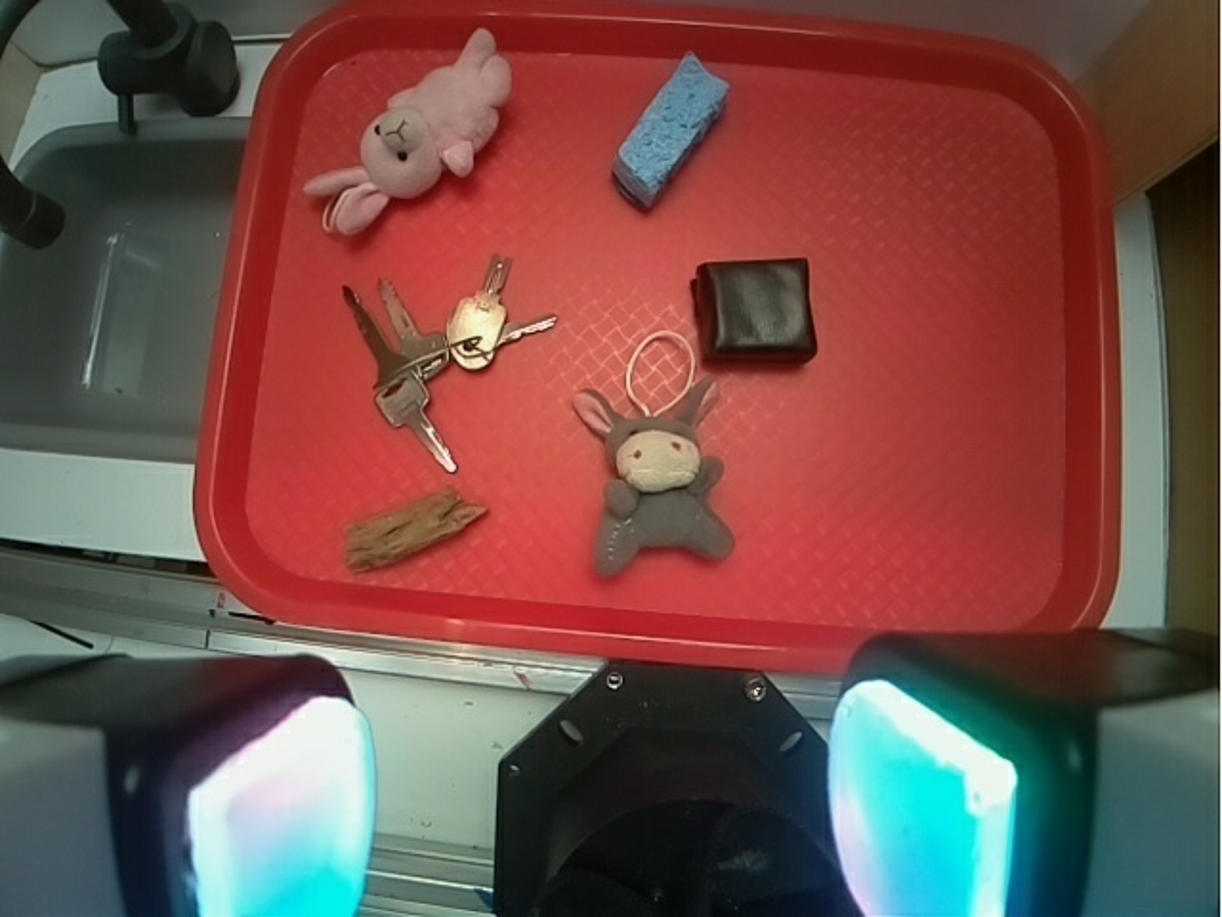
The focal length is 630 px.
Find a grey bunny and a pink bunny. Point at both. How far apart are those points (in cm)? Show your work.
Grey bunny: pixel (655, 501), depth ≈ 24.7 cm
Pink bunny: pixel (440, 123), depth ≈ 27.1 cm
Gap in the image plane ≈ 18.8 cm
Depth gap = 27.1 − 24.7 = 2.4 cm
Total distance = √(gap in the image plane² + depth gap²) = √(18.8² + 2.4²) = 19.0 cm
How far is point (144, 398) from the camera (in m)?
0.299
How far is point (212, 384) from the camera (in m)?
0.281
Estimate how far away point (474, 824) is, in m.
0.275
